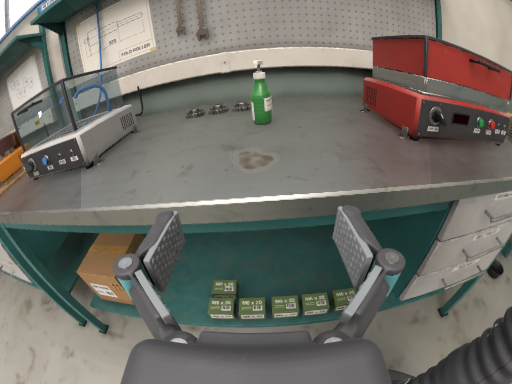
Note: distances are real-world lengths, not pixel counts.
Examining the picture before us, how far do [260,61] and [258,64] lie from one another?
1.7 cm

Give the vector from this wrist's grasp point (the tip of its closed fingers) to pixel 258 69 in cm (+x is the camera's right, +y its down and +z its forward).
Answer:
(0.5, -32.3, 36.0)

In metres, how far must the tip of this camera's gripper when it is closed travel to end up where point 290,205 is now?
0.16

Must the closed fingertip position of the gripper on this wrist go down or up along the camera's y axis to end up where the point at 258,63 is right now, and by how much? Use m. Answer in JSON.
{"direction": "up", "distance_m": 0.320}

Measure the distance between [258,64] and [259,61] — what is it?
1.1cm

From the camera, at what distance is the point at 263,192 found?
29.7 centimetres

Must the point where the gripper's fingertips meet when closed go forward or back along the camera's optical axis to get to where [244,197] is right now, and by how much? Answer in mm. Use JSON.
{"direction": "forward", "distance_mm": 157}

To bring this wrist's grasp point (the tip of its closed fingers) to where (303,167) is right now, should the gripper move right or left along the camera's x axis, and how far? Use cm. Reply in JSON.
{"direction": "right", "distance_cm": 7.4}

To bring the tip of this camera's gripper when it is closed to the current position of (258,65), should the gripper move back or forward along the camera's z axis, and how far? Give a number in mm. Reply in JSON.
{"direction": "forward", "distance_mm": 354}

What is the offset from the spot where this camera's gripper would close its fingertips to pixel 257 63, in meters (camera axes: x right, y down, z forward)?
(0.002, -0.318, 0.323)

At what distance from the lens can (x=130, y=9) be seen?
0.61 m

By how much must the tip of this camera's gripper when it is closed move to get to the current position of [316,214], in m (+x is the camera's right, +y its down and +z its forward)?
(0.082, 0.011, 0.165)

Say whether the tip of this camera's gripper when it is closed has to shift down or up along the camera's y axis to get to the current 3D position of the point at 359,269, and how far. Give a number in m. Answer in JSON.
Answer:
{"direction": "down", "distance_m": 0.017}

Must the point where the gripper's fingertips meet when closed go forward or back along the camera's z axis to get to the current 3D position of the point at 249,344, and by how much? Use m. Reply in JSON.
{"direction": "back", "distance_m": 0.084}

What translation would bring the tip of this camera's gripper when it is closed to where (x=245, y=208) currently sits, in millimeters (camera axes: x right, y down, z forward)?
(-15, 2, 160)

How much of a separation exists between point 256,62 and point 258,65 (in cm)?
3.5

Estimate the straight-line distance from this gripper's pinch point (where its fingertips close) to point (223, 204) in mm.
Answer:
163

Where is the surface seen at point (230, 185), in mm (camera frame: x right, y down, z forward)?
(-37, -9, 320)

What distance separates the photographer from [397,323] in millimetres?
791

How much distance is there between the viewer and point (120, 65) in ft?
2.48
